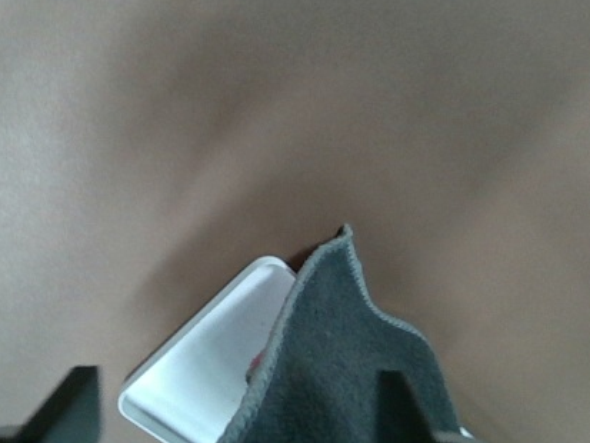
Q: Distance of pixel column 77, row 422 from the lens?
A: 13.7 cm, roughly.
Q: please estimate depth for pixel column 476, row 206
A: That's 27.7 cm.
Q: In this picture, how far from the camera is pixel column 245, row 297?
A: I'd say 25.7 cm.
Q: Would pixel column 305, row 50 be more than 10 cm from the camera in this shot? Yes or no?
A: Yes
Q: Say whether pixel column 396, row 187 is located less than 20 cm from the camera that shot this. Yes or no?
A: No
